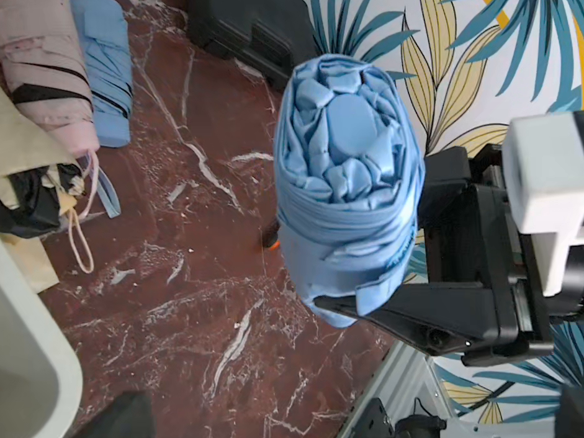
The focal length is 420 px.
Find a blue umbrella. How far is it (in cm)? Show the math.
Pixel: (348, 154)
Edge pixels: (345, 56), (354, 295)
Span in pixels = √((354 − 345)² + (295 − 56)²) = 239 px
Real span ≈ 8.0 cm
Depth = focal length × real span ÷ span in pixels = 420 × 8.0 ÷ 239 = 14.1 cm
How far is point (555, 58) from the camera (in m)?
0.647
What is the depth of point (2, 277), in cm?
21.8
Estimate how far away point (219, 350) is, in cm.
47.0
